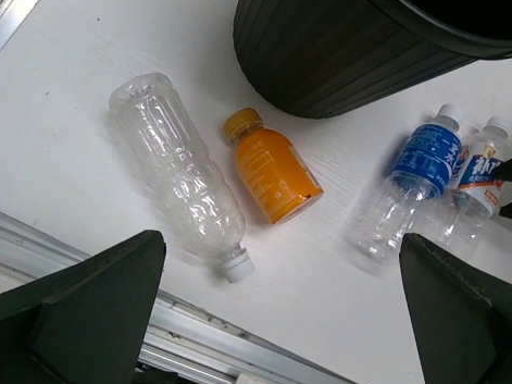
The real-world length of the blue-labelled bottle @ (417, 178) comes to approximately 21 cm.
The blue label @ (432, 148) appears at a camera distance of 49 cm.
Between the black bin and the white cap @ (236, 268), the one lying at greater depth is the white cap.
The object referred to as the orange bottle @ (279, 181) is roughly 12 cm long.
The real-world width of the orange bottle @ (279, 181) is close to 6 cm.
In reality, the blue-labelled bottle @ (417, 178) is 6 cm wide.
